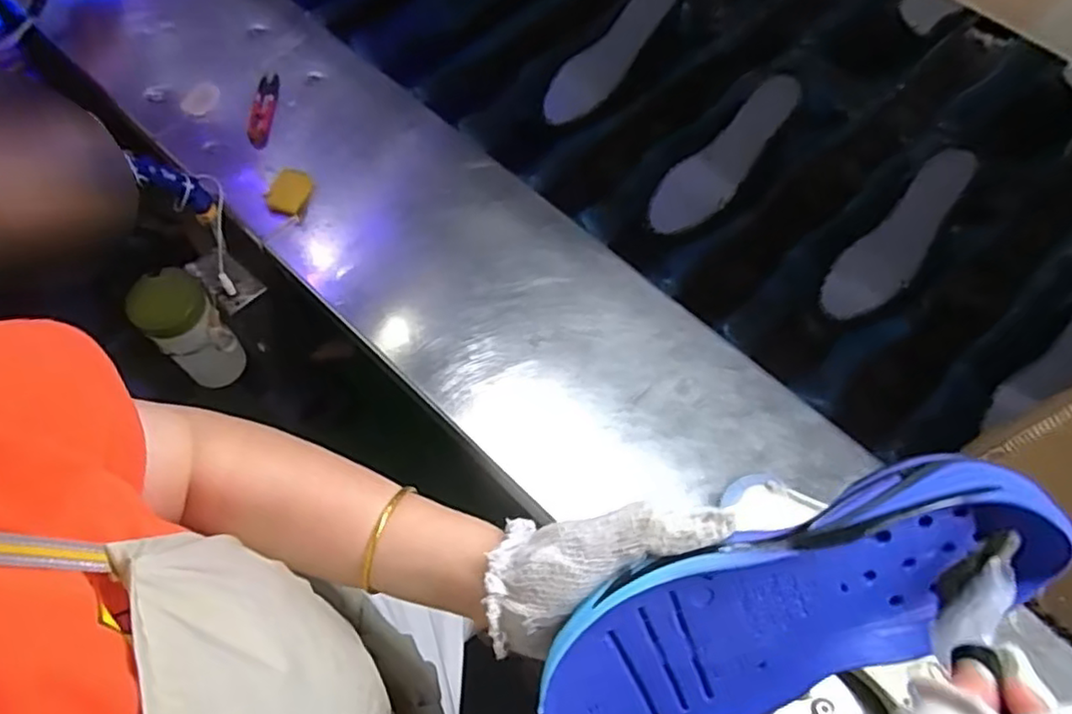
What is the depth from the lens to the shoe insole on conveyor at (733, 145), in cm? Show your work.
Opposite edges: (650, 228), (801, 86)
Actual span parallel to the image plane ≈ 22.0 cm
Span in the image = √((801 − 650)² + (228 − 86)²) = 207 px
Focal length ≈ 670 px
Distance = focal length × actual span ÷ span in the image = 670 × 22.0 ÷ 207 = 71.2 cm
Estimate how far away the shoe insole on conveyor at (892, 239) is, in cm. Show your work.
Opposite edges: (977, 158), (827, 317)
Actual span parallel to the image plane ≈ 21.8 cm
Span in the image = √((977 − 827)² + (317 − 158)²) = 219 px
Distance = focal length × actual span ÷ span in the image = 670 × 21.8 ÷ 219 = 66.7 cm
